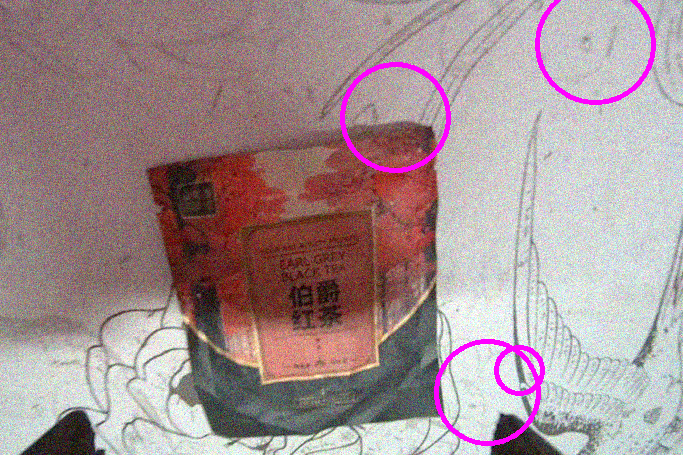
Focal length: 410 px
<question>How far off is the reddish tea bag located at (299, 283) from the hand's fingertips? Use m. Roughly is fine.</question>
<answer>The reddish tea bag located at (299, 283) is located 0.04 metres from the end effector's fingertips.</answer>
